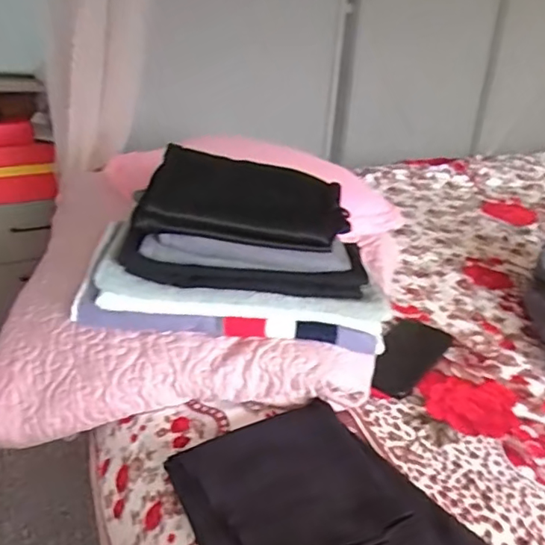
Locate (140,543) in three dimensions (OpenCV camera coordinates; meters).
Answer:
(-0.119, 0.244, 0.500)

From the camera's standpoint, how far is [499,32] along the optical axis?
169.4 cm

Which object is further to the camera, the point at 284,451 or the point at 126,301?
the point at 126,301

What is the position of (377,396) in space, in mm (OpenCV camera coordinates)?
(123, 144, 647)

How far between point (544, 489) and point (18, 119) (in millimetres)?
1201

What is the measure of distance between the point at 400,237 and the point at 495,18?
1028 millimetres

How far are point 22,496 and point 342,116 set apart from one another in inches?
48.78

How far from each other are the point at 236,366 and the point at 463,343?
342 millimetres

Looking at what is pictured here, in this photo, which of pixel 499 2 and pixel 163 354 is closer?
pixel 163 354

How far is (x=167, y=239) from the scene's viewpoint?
1.938ft

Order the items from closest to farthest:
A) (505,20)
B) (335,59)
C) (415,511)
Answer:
(415,511)
(335,59)
(505,20)

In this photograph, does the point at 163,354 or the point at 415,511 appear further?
the point at 163,354

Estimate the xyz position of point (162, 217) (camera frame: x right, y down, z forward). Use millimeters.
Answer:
(-115, -57, 578)

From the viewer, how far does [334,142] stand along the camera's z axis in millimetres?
1623

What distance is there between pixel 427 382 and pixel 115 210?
60.0 centimetres

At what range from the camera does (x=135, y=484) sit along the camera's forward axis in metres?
0.548

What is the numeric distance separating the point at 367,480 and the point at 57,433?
0.341m

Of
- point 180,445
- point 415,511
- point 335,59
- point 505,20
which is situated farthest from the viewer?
point 505,20

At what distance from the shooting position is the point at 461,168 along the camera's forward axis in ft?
4.550

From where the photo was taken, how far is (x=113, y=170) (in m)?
0.920

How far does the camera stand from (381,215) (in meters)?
0.860

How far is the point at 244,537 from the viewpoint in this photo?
0.450m

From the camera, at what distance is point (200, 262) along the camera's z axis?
60.0 cm
